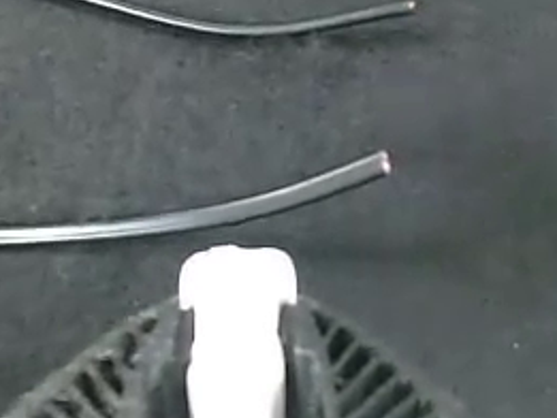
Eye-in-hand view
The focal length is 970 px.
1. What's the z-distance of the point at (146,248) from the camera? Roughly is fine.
Roughly 0.22 metres
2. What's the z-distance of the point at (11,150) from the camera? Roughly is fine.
Roughly 0.22 metres
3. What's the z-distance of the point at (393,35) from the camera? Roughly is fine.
Roughly 0.22 metres
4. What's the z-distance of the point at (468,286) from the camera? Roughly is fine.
Roughly 0.21 metres
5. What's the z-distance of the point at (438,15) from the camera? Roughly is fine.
Roughly 0.22 metres
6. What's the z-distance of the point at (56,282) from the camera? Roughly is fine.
Roughly 0.22 metres
